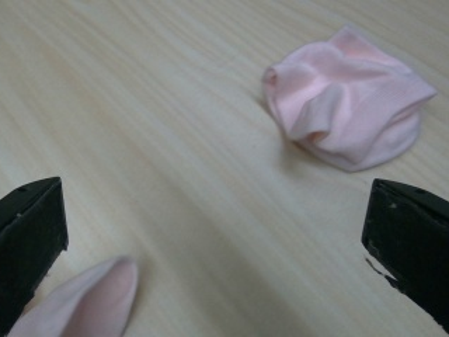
how wide the pink cloth seen at (347, 94) is?
Answer:
0.090 m
